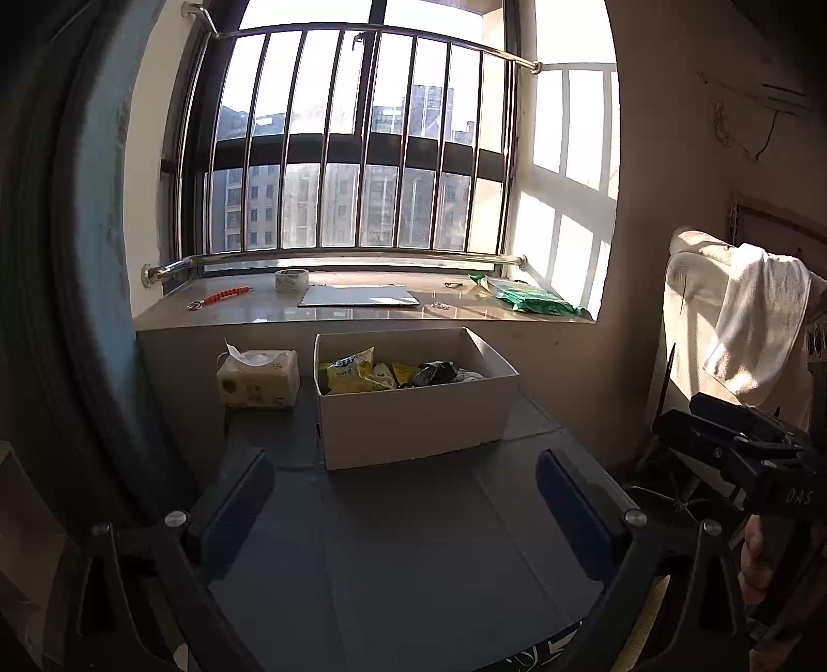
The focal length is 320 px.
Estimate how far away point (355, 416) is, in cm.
37.6
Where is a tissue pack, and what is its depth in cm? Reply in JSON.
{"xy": [259, 378], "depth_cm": 48.0}
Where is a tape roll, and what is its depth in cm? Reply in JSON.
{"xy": [292, 279], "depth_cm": 80.4}
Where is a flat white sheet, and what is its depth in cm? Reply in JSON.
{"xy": [360, 295], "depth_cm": 77.6}
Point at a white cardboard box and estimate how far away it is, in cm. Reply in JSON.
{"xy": [414, 419], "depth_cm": 40.5}
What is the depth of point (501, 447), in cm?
47.6
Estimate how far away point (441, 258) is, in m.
1.051
